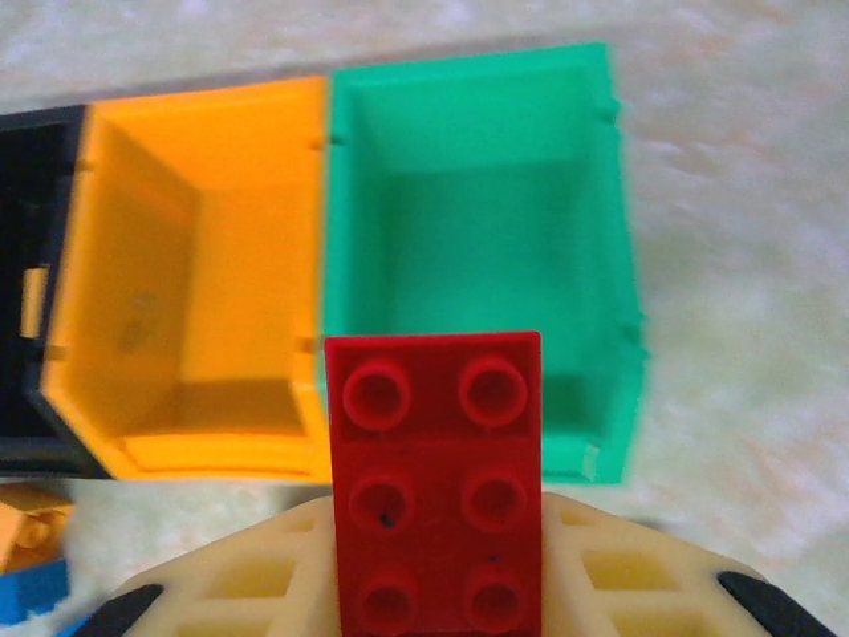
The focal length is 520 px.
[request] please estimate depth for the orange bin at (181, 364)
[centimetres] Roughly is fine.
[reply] 29 centimetres
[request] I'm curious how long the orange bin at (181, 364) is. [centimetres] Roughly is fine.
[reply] 18 centimetres
